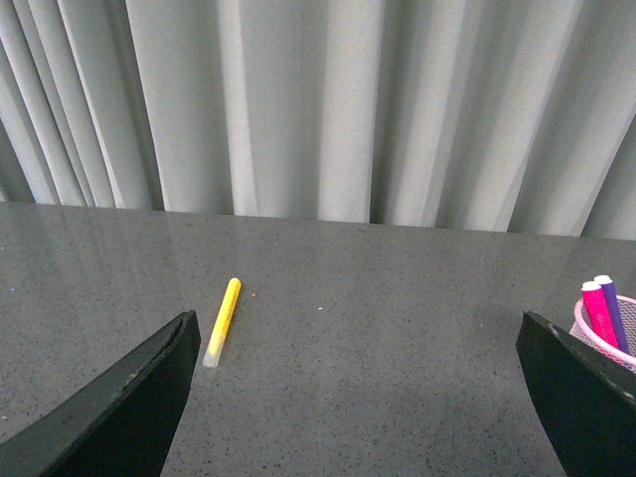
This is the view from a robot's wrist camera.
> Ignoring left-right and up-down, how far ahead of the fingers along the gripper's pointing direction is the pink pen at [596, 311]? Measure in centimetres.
It's 19.6 cm.
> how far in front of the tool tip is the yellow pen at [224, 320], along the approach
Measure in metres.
Estimated 0.259 m.
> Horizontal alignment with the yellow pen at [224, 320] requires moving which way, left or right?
It's left for the yellow pen at [224, 320].
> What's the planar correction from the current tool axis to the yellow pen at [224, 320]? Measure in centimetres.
It's 11.2 cm left and 22.2 cm down.
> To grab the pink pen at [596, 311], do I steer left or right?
Going by the photo, right.
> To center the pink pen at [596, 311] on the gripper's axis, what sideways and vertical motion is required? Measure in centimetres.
It's 24.0 cm right and 15.8 cm down in the gripper's frame.
